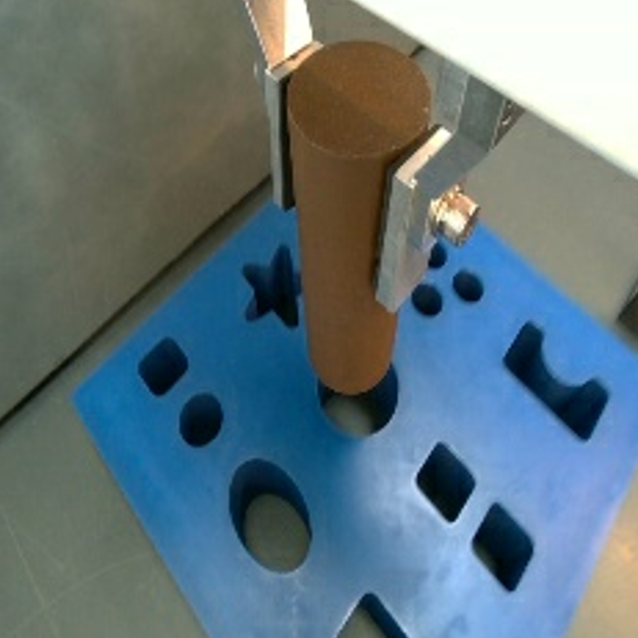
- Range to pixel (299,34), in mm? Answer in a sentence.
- In this image, the depth of pixel (299,34) is roughly 134 millimeters.
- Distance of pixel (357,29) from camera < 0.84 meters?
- yes
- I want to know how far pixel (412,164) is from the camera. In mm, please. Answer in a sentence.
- Looking through the camera, pixel (412,164) is about 111 millimeters away.
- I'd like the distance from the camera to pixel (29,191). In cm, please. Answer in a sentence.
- The range from the camera to pixel (29,191) is 25.7 centimeters.
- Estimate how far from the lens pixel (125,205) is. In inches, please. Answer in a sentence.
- Looking through the camera, pixel (125,205) is about 11.4 inches away.
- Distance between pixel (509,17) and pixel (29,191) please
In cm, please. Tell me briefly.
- Straight-line distance, pixel (509,17) to pixel (29,191): 27.9 centimeters.
